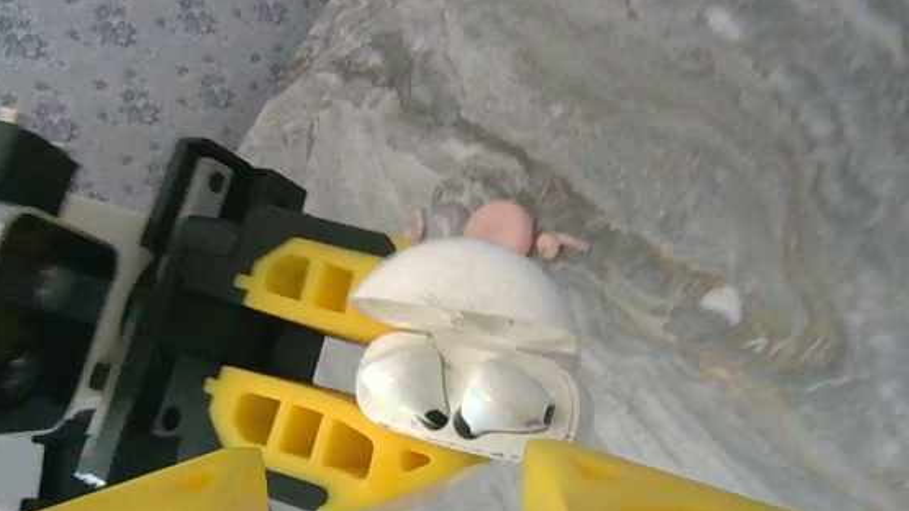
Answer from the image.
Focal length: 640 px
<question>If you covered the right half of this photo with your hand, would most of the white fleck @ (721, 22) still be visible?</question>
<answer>No.</answer>
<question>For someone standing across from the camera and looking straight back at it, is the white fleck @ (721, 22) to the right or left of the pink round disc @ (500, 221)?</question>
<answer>Left.</answer>
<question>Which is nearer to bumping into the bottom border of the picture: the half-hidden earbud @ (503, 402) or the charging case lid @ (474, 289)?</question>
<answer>The half-hidden earbud.</answer>
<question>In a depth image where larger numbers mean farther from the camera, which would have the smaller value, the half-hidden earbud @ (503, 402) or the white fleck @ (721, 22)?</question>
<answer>The half-hidden earbud.</answer>
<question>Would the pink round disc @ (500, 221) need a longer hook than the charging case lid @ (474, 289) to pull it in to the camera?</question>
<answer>Yes.</answer>
